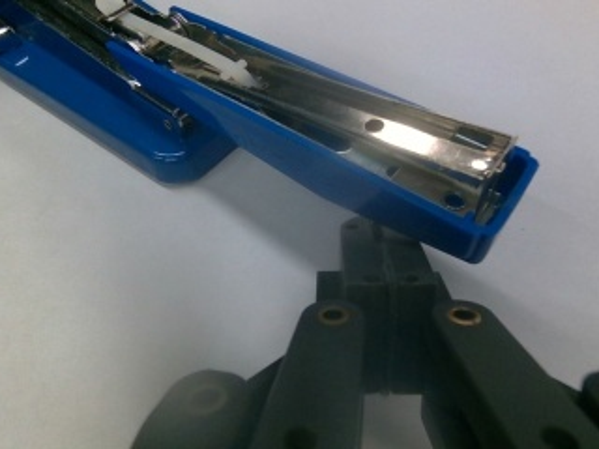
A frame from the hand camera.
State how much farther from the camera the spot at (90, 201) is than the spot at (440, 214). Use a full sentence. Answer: How much farther the spot at (90, 201) is than the spot at (440, 214) from the camera: 5.0 cm.
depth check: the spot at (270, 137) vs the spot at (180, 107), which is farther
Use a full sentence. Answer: Measured from the camera, the farther of the spot at (270, 137) and the spot at (180, 107) is the spot at (180, 107).
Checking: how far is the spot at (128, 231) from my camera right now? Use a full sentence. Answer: The spot at (128, 231) is at a depth of 12.3 cm.
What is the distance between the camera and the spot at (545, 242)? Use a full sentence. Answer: Judging by eye, the spot at (545, 242) is 11.6 cm from the camera.
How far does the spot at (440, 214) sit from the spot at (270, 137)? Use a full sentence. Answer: The distance of the spot at (270, 137) from the spot at (440, 214) is about 4.3 cm.
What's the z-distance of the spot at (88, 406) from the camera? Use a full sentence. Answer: The distance between the lens and the spot at (88, 406) is 9.9 cm.
